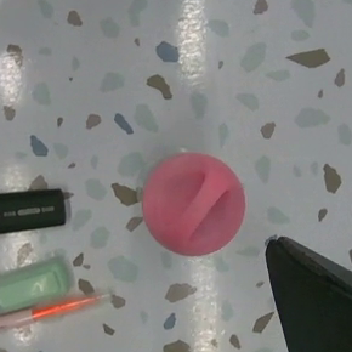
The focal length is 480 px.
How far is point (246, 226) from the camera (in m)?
0.314
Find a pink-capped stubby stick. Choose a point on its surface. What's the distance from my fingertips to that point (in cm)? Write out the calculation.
Where the fingertips would meet: pixel (129, 247), depth: about 14.9 cm
Pink-capped stubby stick: pixel (191, 203), depth: about 18.1 cm
Forward = object depth - fingertip depth = 18.1 - 14.9 = 3.2 cm
Right of the fingertips: about 2.3 cm
Down from the fingertips: about -1.3 cm
Total distance = sqrt(forward^2 + right^2 + down^2) = sqrt(3.2^2 + 2.3^2 + (-1.3)^2) = 4.1 cm
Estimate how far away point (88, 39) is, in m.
0.310
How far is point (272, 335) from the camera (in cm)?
31.9
